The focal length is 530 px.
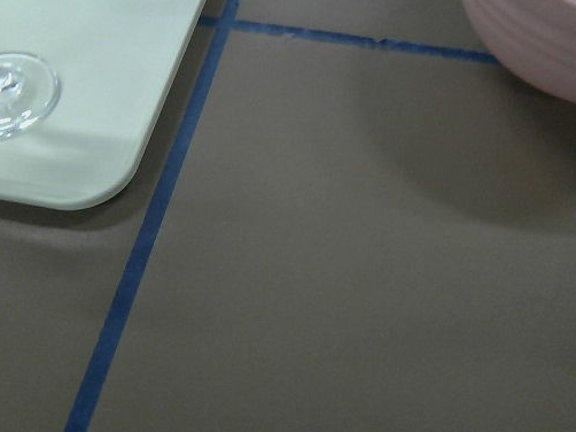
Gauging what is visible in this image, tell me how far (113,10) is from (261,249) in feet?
0.683

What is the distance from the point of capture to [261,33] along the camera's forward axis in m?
0.359

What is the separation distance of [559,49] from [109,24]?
274 millimetres

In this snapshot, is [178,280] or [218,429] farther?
[178,280]

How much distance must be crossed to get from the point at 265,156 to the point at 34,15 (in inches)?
7.75

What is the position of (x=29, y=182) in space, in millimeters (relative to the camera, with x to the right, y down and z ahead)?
(-142, -19, 296)

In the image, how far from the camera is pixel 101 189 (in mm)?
289

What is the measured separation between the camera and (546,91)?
29.1 centimetres

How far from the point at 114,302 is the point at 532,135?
251mm

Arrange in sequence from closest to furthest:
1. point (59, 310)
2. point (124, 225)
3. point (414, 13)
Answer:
point (59, 310) → point (124, 225) → point (414, 13)

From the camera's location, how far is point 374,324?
256 millimetres

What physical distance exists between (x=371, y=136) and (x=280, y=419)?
0.166 m

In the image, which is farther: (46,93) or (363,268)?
(46,93)

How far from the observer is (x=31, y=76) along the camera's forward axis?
0.332 metres

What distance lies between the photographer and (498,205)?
0.943 ft

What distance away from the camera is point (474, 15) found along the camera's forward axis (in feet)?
0.941

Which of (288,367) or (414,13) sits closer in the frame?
(288,367)

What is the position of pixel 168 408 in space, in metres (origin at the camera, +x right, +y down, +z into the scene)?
(-0.053, 0.086, 0.239)

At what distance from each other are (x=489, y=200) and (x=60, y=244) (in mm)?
230

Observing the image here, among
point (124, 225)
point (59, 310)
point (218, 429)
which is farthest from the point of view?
point (124, 225)

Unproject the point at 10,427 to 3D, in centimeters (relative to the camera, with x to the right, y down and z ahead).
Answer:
(-12.2, 9.3, 23.6)

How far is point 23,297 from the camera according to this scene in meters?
0.267

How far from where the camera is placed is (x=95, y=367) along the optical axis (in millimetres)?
250
